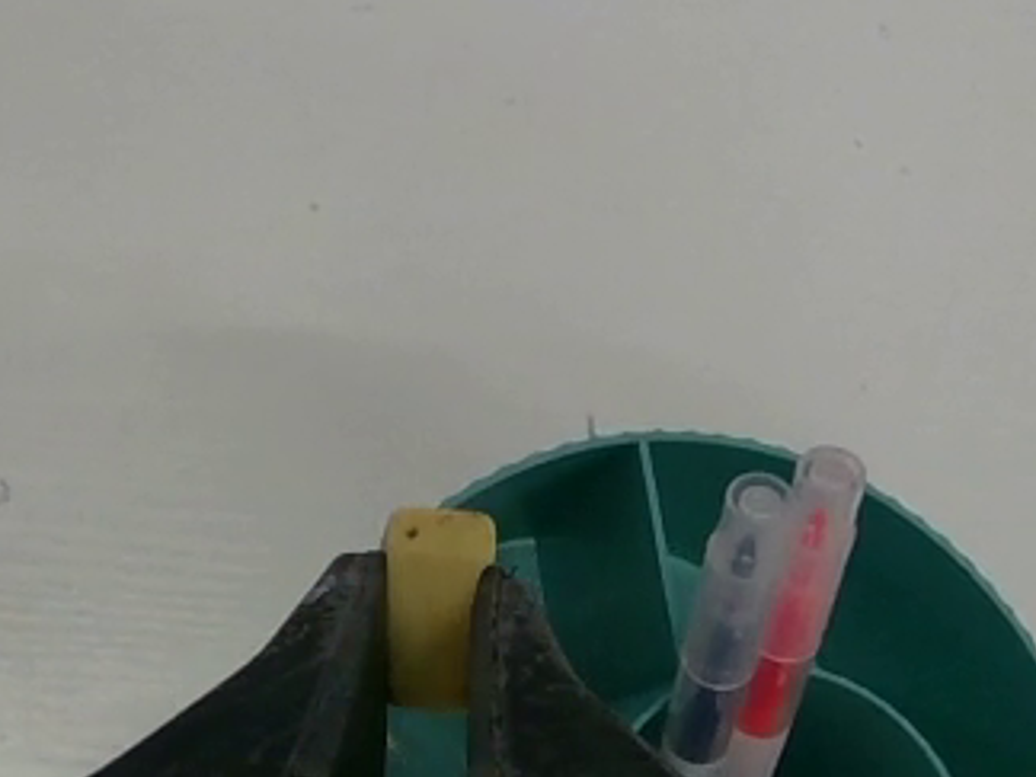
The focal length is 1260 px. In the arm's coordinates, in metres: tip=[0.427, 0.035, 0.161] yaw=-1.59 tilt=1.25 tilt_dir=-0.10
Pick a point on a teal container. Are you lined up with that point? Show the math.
Teal container: pixel (935, 698)
Where the gripper would land, going straight down: (431, 602)
Error right in the picture ≈ 0.113 m
Error up in the picture ≈ 0.007 m, after correcting for the viewing angle (in raw pixels, the point is below the landing spot)
Picture right, in the arm's axes = (cos(yaw), sin(yaw)) = (cos(-1.59), sin(-1.59)) = (-0.019, -1.000)
Picture up, in the arm's axes = (-sin(yaw), cos(yaw)) = (1.000, -0.019)
Move = error right × picture right + error up × picture up = 0.113 × (-0.019, -1.000) + 0.007 × (1.000, -0.019) = (0.005, -0.113) m
New position = tip + move = (0.427, 0.035) + (0.005, -0.113) = (0.432, -0.078) m
Distance to move = √(0.005² + (-0.113)²) = 0.113 m
Lined up (within 0.02 m)? 0.113 ≥ 0.02, so no
